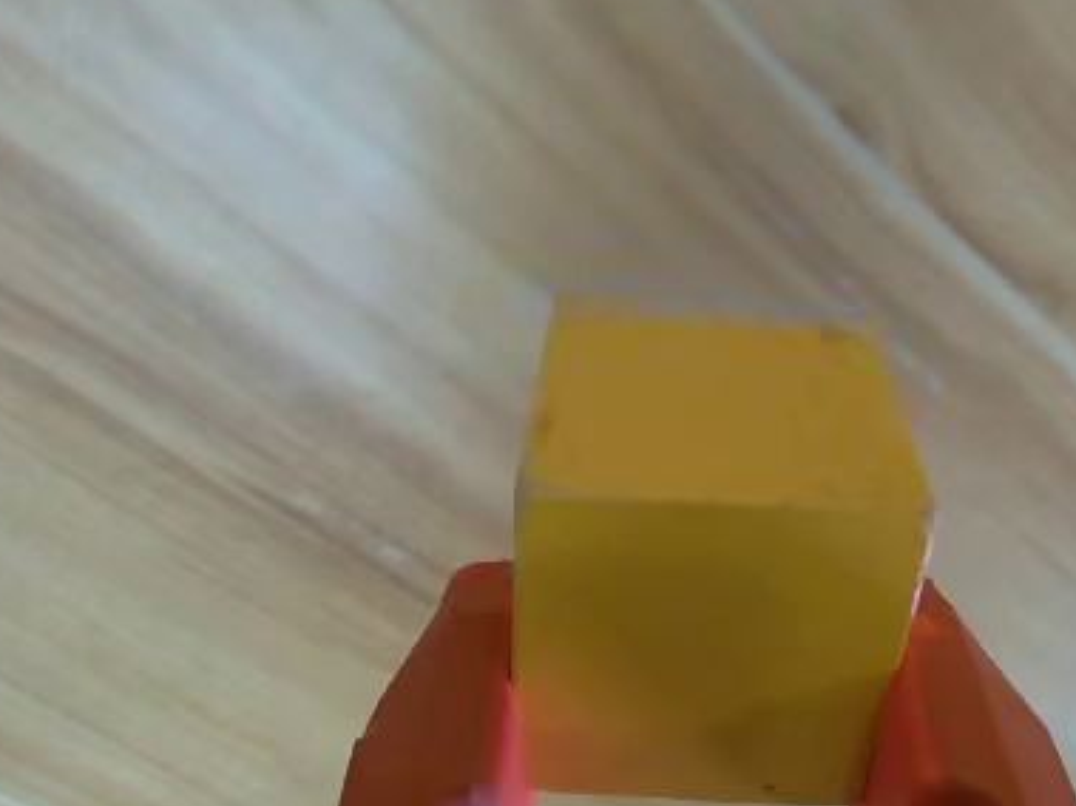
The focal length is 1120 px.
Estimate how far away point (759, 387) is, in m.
0.13
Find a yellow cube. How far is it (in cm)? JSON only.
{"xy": [719, 540], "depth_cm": 11.2}
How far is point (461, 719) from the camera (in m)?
0.11
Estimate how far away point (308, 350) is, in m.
0.20
